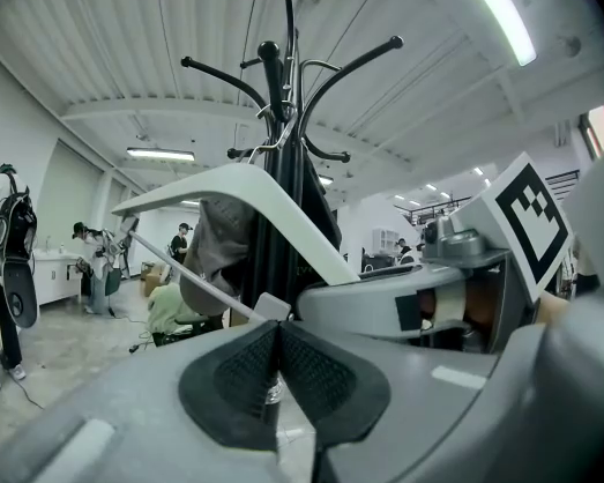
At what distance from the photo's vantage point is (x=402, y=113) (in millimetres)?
1740

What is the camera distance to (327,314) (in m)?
0.108

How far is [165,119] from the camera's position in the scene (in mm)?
1663

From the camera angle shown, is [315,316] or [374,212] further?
[374,212]

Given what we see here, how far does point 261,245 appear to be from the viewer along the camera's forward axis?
0.217 metres

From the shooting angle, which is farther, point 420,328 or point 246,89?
point 246,89

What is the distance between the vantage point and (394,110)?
67.54 inches

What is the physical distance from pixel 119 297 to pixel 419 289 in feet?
14.255

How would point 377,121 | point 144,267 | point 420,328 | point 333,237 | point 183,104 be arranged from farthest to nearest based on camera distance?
point 144,267, point 377,121, point 183,104, point 333,237, point 420,328

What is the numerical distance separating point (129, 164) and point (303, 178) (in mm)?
4360

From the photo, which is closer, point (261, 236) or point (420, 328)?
point (420, 328)

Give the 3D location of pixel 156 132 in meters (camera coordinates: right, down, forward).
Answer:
(-2.195, -1.717, 1.858)

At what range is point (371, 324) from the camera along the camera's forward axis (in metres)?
0.098

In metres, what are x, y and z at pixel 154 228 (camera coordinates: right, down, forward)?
(-3.289, -0.292, 3.078)

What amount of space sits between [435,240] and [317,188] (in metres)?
0.170

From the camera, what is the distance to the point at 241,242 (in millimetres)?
236

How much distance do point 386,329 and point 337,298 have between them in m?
0.035

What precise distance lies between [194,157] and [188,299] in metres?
2.863

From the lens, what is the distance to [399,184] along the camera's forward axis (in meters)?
3.160

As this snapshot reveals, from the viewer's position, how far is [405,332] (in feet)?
0.303

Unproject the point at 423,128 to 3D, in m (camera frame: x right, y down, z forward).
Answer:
(1.661, -1.467, 1.888)

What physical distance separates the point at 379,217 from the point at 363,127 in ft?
7.714

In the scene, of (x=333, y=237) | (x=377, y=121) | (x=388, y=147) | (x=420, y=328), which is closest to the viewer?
(x=420, y=328)
